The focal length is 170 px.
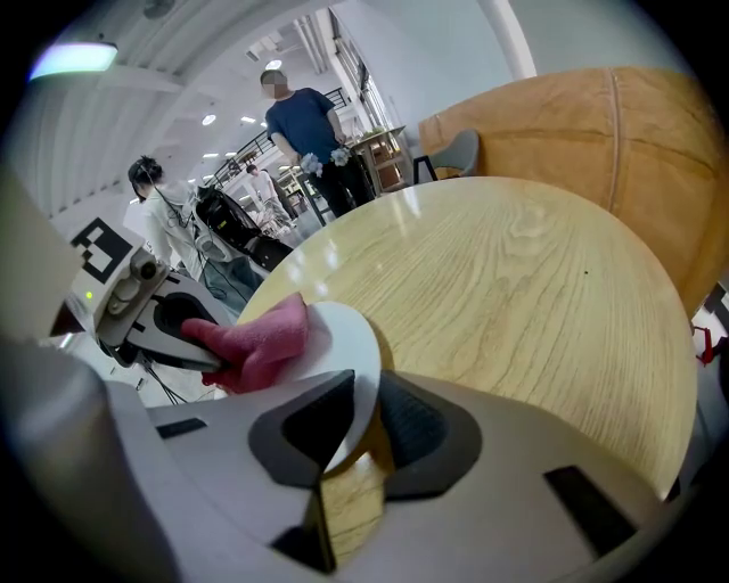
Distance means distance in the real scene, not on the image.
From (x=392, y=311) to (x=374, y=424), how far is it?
0.09 m

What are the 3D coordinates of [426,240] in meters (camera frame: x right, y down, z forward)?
(0.075, -0.054, 0.202)

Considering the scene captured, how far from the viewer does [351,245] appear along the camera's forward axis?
0.905 feet

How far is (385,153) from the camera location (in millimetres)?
2435

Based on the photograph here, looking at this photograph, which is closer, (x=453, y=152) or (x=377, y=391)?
(x=377, y=391)

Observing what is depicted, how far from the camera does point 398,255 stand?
0.20 metres

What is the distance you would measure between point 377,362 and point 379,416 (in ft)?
0.12

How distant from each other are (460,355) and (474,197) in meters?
0.26

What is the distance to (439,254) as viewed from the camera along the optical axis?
0.17 m

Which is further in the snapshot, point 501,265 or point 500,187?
point 500,187

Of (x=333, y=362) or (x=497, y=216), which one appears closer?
(x=333, y=362)

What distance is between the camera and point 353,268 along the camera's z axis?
22.2 centimetres

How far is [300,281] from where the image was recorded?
0.842ft

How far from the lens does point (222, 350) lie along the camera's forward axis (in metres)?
0.13

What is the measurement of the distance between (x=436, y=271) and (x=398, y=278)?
0.129 feet

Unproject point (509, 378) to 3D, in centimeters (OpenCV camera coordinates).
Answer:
(8.2, 5.4, 7.3)

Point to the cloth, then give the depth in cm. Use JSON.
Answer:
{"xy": [264, 345], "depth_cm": 13.0}

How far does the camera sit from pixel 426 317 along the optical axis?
0.419ft
